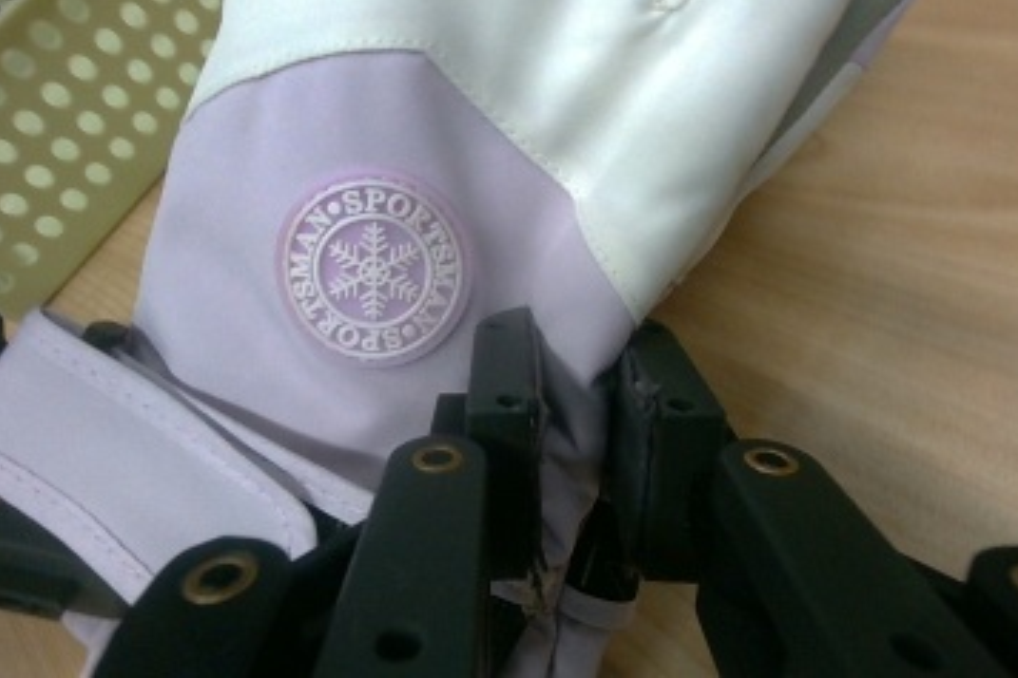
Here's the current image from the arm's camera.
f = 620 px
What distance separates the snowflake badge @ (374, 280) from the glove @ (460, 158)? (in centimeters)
About 2.2 cm
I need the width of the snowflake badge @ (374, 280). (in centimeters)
About 2.7 cm
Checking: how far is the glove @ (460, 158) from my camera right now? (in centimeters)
About 9.3 cm
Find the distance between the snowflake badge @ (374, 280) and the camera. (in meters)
About 0.093 m
